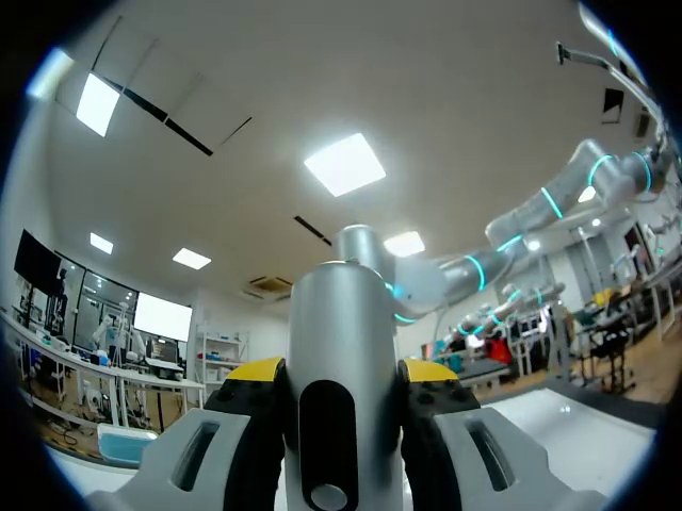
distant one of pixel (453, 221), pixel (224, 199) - Pixel (453, 221)
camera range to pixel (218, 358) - 3.73 meters
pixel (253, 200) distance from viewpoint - 2.29 meters
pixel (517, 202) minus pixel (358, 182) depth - 0.37 meters
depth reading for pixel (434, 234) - 3.21 meters
